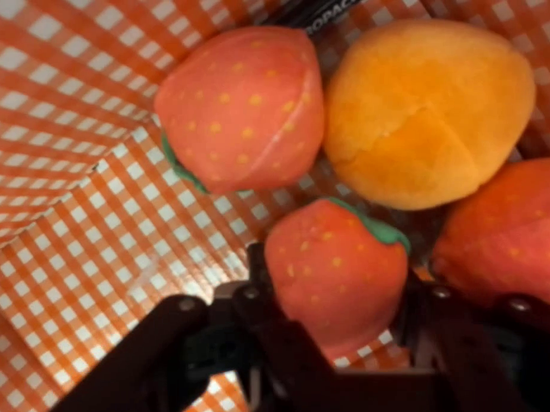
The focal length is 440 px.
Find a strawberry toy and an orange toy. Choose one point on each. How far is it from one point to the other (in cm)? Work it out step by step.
Strawberry toy: at (337, 256), depth ~ 12.8 cm
Orange toy: at (429, 113), depth ~ 11.5 cm
Difference in the image plane ~ 4.4 cm
Depth difference = 12.8 - 11.5 = 1.3 cm
Straight-line distance = sqrt(difference in the image plane**2 + depth difference**2) = sqrt(4.4**2 + 1.3**2) = 4.6 cm
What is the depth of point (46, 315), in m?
0.192
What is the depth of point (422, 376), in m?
0.096
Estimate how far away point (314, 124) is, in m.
0.120
